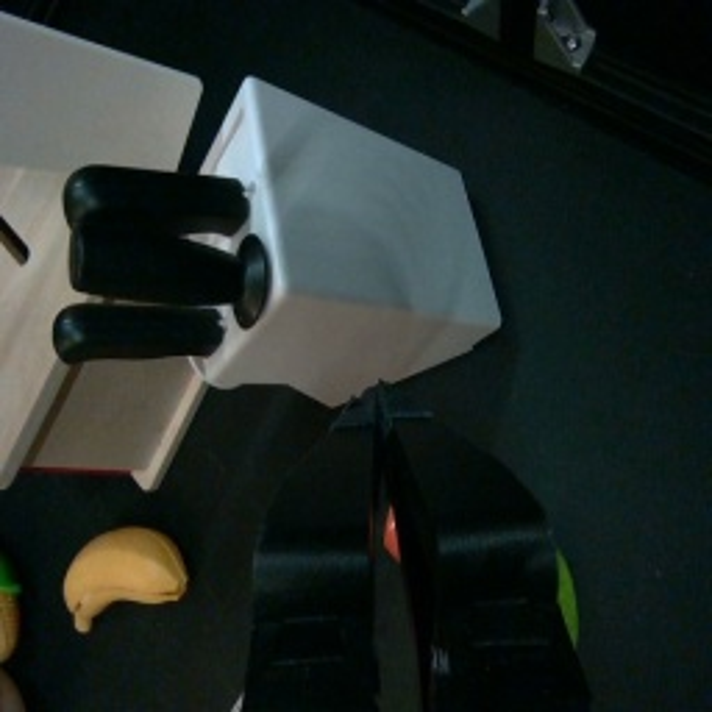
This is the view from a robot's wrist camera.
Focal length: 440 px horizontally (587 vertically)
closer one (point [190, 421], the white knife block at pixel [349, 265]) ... The white knife block at pixel [349, 265]
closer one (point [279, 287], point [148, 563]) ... Point [279, 287]
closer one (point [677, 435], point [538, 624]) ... Point [538, 624]
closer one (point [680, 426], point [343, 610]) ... Point [343, 610]
